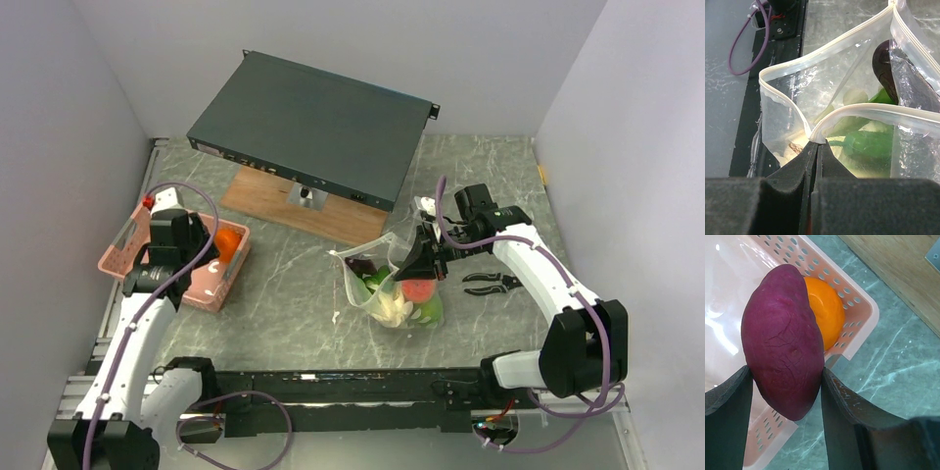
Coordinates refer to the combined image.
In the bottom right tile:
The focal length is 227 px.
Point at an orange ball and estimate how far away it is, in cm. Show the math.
Location: (828, 310)
Opposite edges: (818, 278), (837, 339)
Span in the image = sqrt((837 - 818)^2 + (339 - 278)^2) = 64 px
True span: about 6.6 cm
Depth = focal length * true span / span in the image = 227 * 6.6 / 64 = 23.4 cm
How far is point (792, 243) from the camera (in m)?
0.233
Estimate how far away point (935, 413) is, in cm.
33.8
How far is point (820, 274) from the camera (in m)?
0.247
